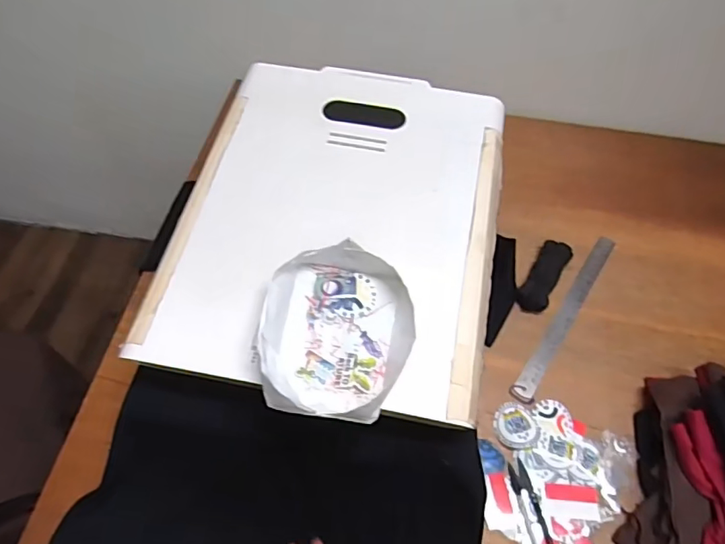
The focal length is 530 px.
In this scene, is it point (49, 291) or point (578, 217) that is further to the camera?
point (49, 291)

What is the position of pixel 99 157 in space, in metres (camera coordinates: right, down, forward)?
(-1.061, -0.463, 2.121)

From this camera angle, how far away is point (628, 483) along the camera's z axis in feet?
2.23

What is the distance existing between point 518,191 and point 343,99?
35.4cm

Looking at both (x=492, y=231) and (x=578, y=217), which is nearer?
(x=492, y=231)

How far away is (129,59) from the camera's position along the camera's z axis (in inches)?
83.53

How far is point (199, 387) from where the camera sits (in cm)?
68.9

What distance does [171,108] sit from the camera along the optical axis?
7.379 ft

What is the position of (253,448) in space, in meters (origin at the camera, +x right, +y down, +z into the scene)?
(-0.146, 0.236, 0.702)

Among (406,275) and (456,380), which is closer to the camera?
(456,380)

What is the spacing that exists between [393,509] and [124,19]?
83.83 inches

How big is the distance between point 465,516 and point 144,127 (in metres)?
2.06

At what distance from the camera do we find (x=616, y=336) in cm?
78.6

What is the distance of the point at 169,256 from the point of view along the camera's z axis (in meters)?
0.66

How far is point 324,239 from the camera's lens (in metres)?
0.69

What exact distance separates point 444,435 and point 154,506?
14.70 inches

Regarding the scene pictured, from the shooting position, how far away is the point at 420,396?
57.2 cm

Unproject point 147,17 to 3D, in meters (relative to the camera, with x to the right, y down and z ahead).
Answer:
(-0.864, -1.022, 2.115)

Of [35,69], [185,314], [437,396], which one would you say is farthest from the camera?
[35,69]

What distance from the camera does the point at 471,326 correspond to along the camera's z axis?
0.61 m

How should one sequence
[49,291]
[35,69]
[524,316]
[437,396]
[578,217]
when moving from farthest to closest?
[35,69] > [49,291] > [578,217] > [524,316] > [437,396]

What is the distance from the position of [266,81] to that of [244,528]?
63.2 centimetres

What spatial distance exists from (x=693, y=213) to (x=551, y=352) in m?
0.44
